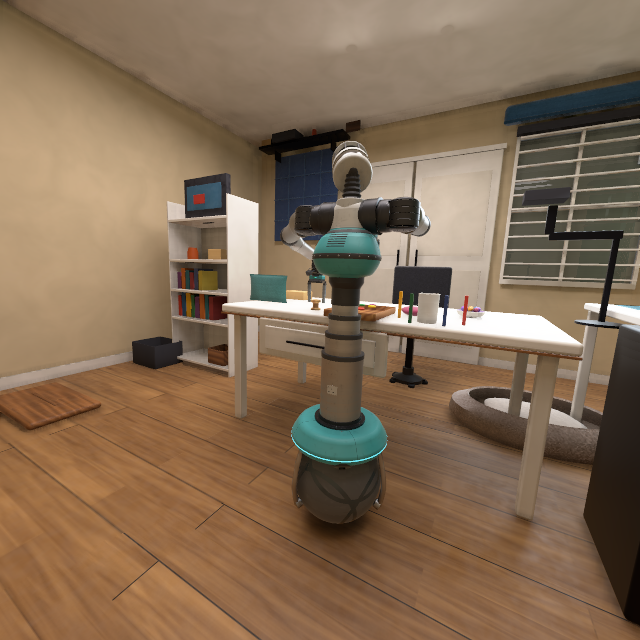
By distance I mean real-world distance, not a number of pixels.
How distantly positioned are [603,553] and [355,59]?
3.357 meters

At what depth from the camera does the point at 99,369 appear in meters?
2.741

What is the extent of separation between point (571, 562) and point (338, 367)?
1.033 meters

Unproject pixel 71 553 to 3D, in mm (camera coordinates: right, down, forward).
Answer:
(-820, 771, 989)

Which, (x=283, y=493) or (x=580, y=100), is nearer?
(x=283, y=493)

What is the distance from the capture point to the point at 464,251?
3215mm

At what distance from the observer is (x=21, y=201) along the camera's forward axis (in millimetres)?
2228

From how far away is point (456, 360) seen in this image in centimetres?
339.2

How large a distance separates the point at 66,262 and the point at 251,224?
156.1cm

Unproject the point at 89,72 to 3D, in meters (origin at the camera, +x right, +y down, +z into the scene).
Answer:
(-1.926, -2.068, 2.504)

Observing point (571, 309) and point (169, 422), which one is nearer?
point (169, 422)

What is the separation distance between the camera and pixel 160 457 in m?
1.505

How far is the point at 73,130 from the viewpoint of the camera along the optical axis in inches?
96.53

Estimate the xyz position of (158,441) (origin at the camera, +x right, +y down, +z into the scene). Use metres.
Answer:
(-0.885, 0.666, 1.643)

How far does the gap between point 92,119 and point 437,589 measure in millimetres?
3796

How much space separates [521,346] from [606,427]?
1.433 feet

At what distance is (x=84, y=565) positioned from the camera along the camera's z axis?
0.951 meters

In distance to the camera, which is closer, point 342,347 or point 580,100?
point 342,347

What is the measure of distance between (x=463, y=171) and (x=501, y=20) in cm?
122.1

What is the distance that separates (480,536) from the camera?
1112 mm

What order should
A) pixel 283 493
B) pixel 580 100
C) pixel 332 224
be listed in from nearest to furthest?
pixel 332 224 < pixel 283 493 < pixel 580 100

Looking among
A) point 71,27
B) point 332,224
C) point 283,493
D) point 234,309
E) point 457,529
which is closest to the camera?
point 332,224

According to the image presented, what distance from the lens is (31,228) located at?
7.519 feet
